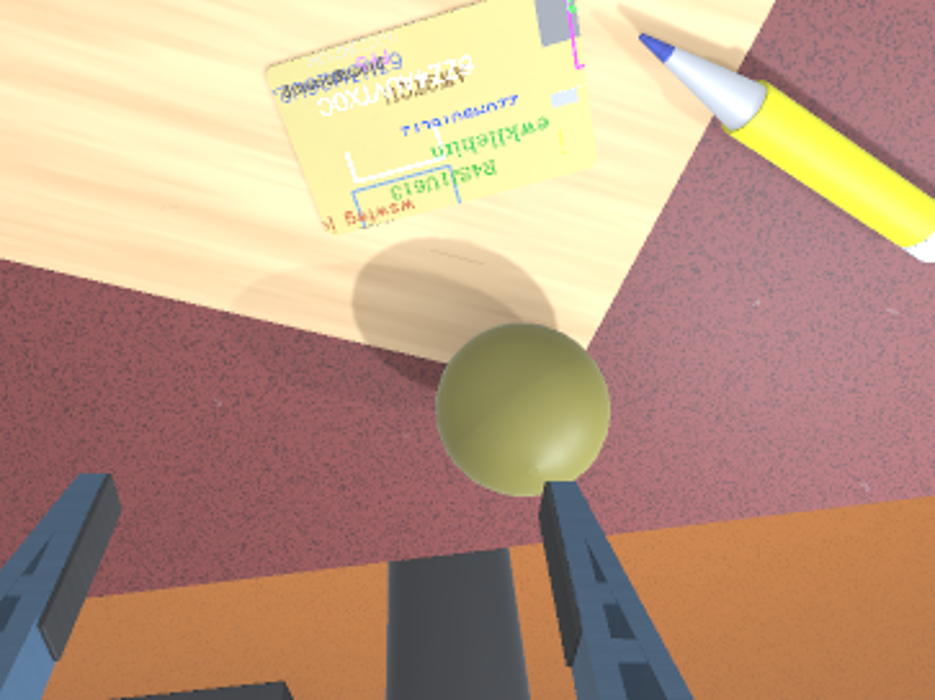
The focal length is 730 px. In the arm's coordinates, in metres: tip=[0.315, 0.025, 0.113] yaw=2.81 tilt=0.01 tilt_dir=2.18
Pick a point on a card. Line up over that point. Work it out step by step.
Card: at (441, 109)
Going straight down, the gripper lands at: (365, 175)
Offset right in the picture ≈ 0.023 m
Offset up in the picture ≈ 0.020 m
Picture right, in the arm's axes = (cos(yaw), sin(yaw)) = (cos(2.81), sin(2.81)) = (-0.946, 0.326)
Picture up, in the arm's axes = (-sin(yaw), cos(yaw)) = (-0.326, -0.946)
Move = offset right * picture right + offset up * picture up = 0.023 * (-0.946, 0.326) + 0.020 * (-0.326, -0.946) = (-0.028, -0.011) m
Target = tip + move = (0.315, 0.025) + (-0.028, -0.011) = (0.287, 0.014) m
Distance to move = sqrt((-0.028)^2 + (-0.011)^2) = 0.030 m
Lined up to begin with (within 0.02 m)? 0.030 >= 0.02, so no
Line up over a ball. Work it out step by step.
Ball: at (521, 407)
Going straight down, the gripper lands at: (365, 175)
Offset right in the picture ≈ 0.047 m
Offset up in the picture ≈ -0.050 m
Picture right, in the arm's axes = (cos(yaw), sin(yaw)) = (cos(2.81), sin(2.81)) = (-0.946, 0.326)
Picture up, in the arm's axes = (-sin(yaw), cos(yaw)) = (-0.326, -0.946)
Move = offset right * picture right + offset up * picture up = 0.047 * (-0.946, 0.326) + (-0.050) * (-0.326, -0.946) = (-0.028, 0.063) m
Target = tip + move = (0.315, 0.025) + (-0.028, 0.063) = (0.287, 0.088) m
Distance to move = sqrt((-0.028)^2 + 0.063^2) = 0.069 m
Lined up to begin with (within 0.02 m)? 0.069 >= 0.02, so no
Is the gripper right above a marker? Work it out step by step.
Marker: at (817, 155)
Going straight down, the gripper lands at: (365, 175)
Offset right in the picture ≈ 0.127 m
Offset up in the picture ≈ 0.015 m
Picture right, in the arm's axes = (cos(yaw), sin(yaw)) = (cos(2.81), sin(2.81)) = (-0.946, 0.326)
Picture up, in the arm's axes = (-sin(yaw), cos(yaw)) = (-0.326, -0.946)
Move = offset right * picture right + offset up * picture up = 0.127 * (-0.946, 0.326) + 0.015 * (-0.326, -0.946) = (-0.125, 0.027) m
Target = tip + move = (0.315, 0.025) + (-0.125, 0.027) = (0.190, 0.052) m
Distance to move = sqrt((-0.125)^2 + 0.027^2) = 0.128 m
Lined up (within 0.02 m)? 0.128 >= 0.02, so no
